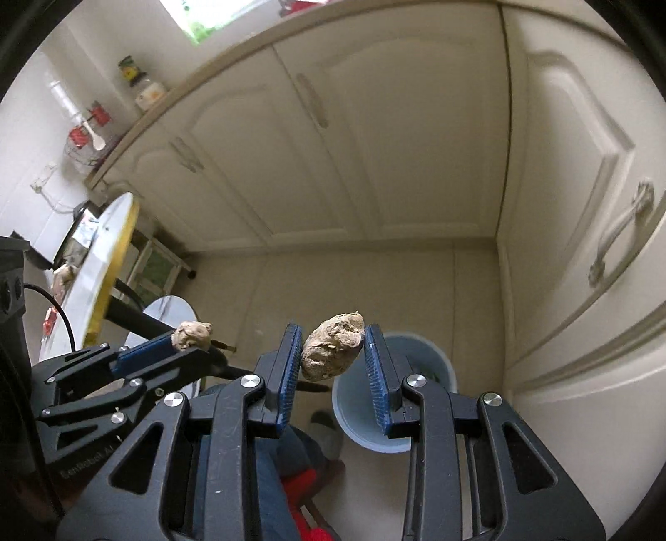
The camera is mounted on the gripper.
The small round white stool at (171,316) is at a depth of 0.506 meters.
Weighing the surface at (338,115) against the surface at (438,182) for camera distance, the nearer is the surface at (338,115).
The distance from the camera to the surface at (408,320) comes out to 0.801 meters.
